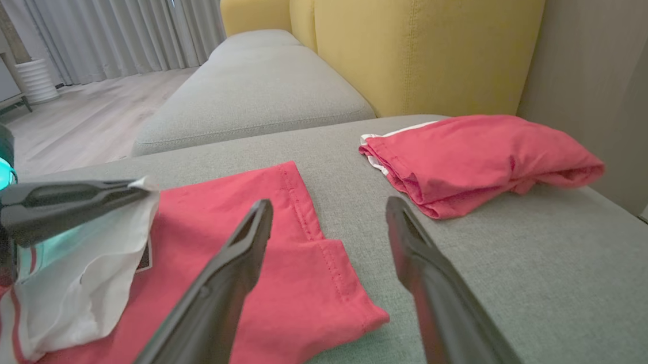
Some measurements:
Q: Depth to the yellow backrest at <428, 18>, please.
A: 19.9 inches.
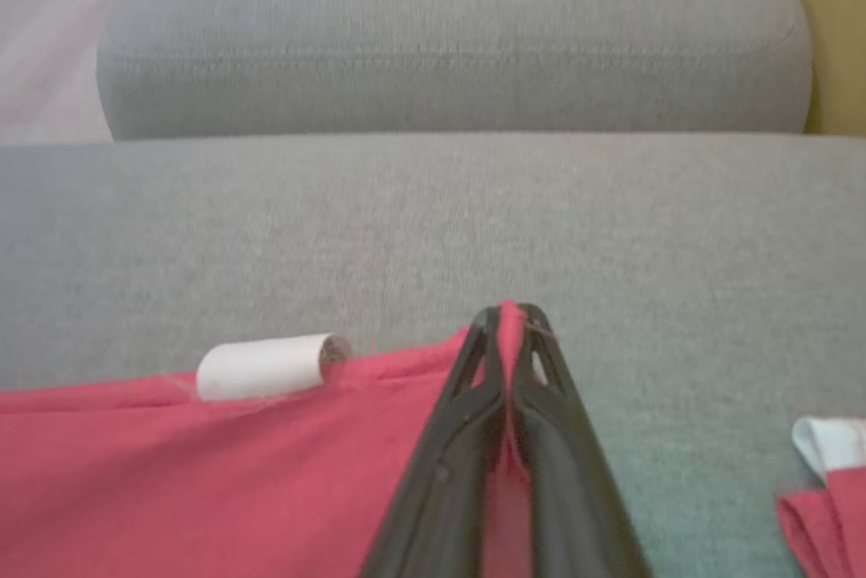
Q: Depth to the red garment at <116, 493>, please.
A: 5.2 inches.
